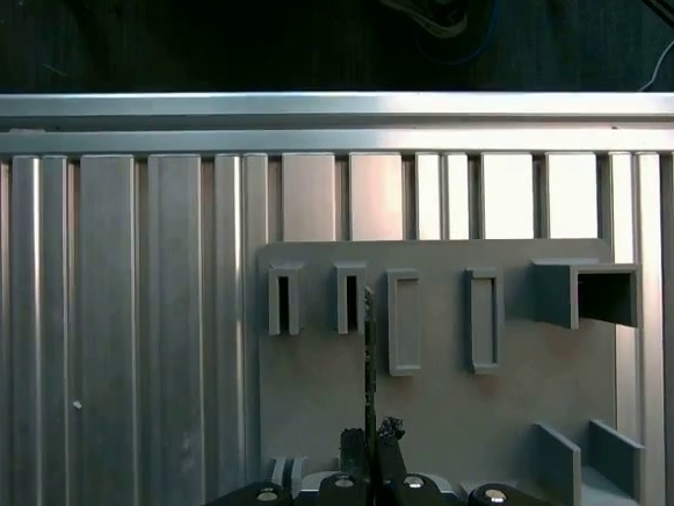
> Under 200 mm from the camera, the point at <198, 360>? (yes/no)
no
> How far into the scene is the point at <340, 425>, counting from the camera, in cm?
about 26.5 cm
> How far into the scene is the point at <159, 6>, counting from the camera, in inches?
about 40.7 in
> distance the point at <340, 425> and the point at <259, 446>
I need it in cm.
about 5.0 cm
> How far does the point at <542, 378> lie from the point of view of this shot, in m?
about 0.269 m
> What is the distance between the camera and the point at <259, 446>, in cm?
about 26.8 cm
